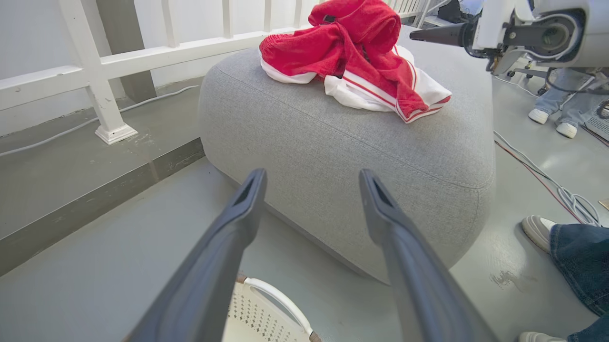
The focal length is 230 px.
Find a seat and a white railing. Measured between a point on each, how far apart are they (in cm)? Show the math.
Seat: at (357, 152), depth ≈ 32.5 cm
White railing: at (109, 62), depth ≈ 49.6 cm
Gap in the image plane ≈ 55.0 cm
Depth gap = 49.6 − 32.5 = 17.1 cm
Distance = √(gap in the image plane² + depth gap²) = √(55.0² + 17.1²) = 57.6 cm
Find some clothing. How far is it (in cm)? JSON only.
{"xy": [361, 62], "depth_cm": 33.0}
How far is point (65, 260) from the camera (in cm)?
41.7
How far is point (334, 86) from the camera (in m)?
0.34
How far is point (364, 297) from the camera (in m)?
0.47
